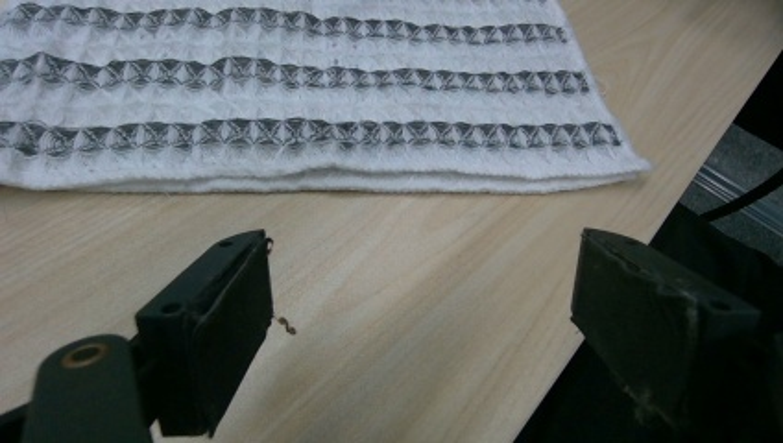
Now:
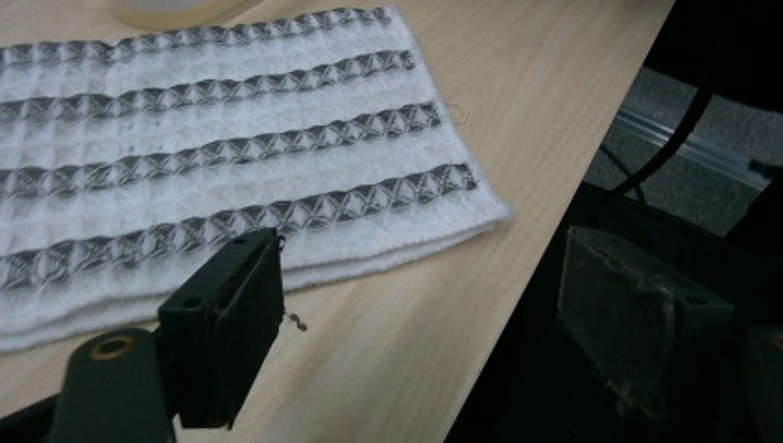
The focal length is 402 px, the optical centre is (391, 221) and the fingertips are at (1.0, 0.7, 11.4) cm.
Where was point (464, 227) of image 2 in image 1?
[614, 172]
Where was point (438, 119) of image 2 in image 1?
[587, 86]
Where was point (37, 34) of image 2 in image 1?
out of view
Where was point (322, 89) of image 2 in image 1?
[488, 45]
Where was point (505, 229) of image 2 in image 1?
[640, 183]
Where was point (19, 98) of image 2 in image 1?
[249, 7]
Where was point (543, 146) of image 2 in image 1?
[673, 126]
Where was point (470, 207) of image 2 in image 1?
[616, 158]
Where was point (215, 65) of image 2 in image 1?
[401, 9]
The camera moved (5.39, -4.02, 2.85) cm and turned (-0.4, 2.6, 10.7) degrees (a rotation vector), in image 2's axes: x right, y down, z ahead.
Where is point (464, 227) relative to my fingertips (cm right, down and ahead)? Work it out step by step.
Same point in image 1: (614, 172)
Lens distortion: small
Without the rotation = (614, 172) rotated by (0.4, -2.6, -10.7) degrees = (578, 132)
Disparity in x = 578 - 464 = 114 px
Pixels from centre = 578 - 391 = 187 px
Depth = (focal length · move right - pixels from centre · move ahead) / disparity = (402 · 5.39 - 187 · 2.85) / 114 = (2166.78 - 532.95) / 114 = 1633.83 / 114 = 14.3 cm
Right of the camera = (x - centre x) · depth / focal length = (464 - 391) · 14.3 / 402 = 2.6 cm
Down from the camera = (y - centre y) · depth / focal length = (227 - 221) · 14.3 / 402 = 0.2 cm
From the fingertips = (right, down, depth) - fingertips = (2.6, 0.2, 14.3) - (1.0, 0.7, 11.4) = (1.6, -0.5, 2.9) cm
Between the fingers? no
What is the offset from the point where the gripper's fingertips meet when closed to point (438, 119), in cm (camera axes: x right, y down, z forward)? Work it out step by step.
Same point in image 1: (587, 86)
Lens distortion: small
Without the rotation = (587, 86) rotated by (0.4, -2.6, -10.7) degrees = (537, 54)
Disparity in x = 537 - 438 = 99 px
Pixels from centre = 537 - 391 = 146 px
Depth = (focal length · move right - pixels from centre · move ahead) / disparity = (402 · 5.39 - 146 · 2.85) / 99 = (2166.78 - 416.1) / 99 = 1750.68 / 99 = 17.7 cm
Right of the camera = (x - centre x) · depth / focal length = (438 - 391) · 17.7 / 402 = 2.1 cm
Down from the camera = (y - centre y) · depth / focal length = (119 - 221) · 17.7 / 402 = -4.5 cm
From the fingertips = (right, down, depth) - fingertips = (2.1, -4.5, 17.7) - (1.0, 0.7, 11.4) = (1.1, -5.2, 6.3) cm
Between the fingers? no
